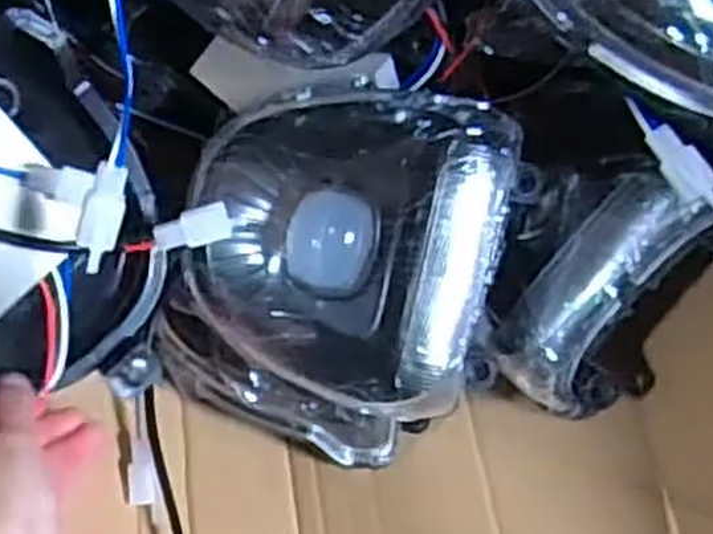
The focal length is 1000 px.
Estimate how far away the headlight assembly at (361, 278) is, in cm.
42.9
